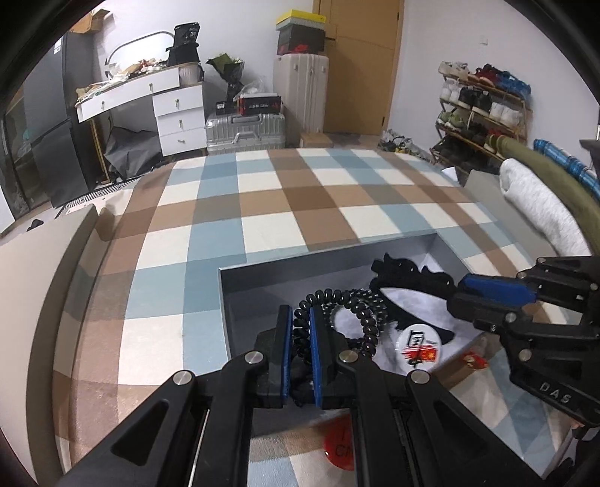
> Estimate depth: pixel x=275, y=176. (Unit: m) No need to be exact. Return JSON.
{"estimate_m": 0.36}
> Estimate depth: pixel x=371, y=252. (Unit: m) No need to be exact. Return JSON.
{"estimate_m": 0.17}
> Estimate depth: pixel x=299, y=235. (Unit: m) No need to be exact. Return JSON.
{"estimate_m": 0.26}
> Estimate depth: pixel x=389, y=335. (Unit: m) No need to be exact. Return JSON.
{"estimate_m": 0.17}
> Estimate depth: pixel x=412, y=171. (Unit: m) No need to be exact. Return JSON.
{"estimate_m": 0.44}
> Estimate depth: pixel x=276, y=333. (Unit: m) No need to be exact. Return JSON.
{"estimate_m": 0.09}
